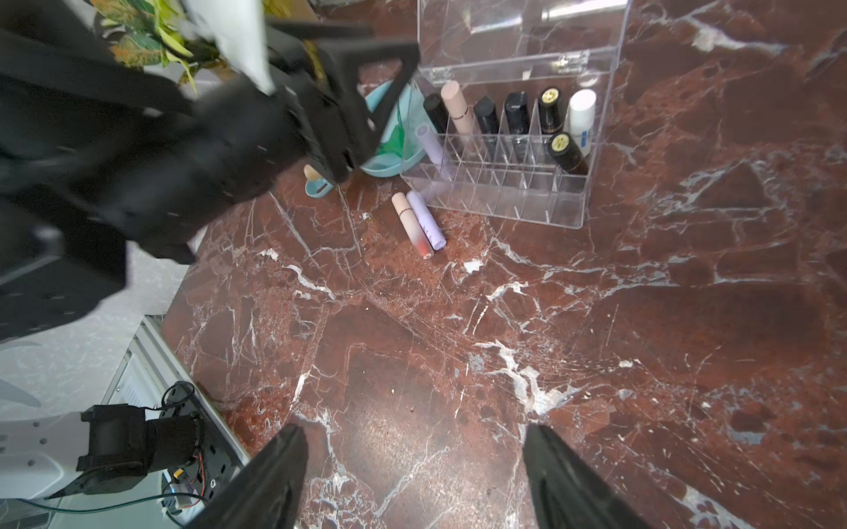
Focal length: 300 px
Q: Fingertips to the organizer at pixel (504, 203): how far?
A: 278 millimeters.
Q: Move the end effector until it points at the lilac tube at pixel (428, 146) — how far in each direction, sideways and vertical?
A: Right: 13 millimeters and up: 53 millimeters.
Q: how far in front of the tool tip is the pale pink lipstick at pixel (412, 224), along the approach
A: 280 millimeters.
Q: Determine if the end effector, advanced 490 millimeters along its pointing direction, would still be short of the lilac tube at pixel (428, 146). Return a boolean.
A: False
Q: Left/right offset of the pale pink lipstick at pixel (412, 224) with respect to the end effector?
A: Left: 4 millimeters.
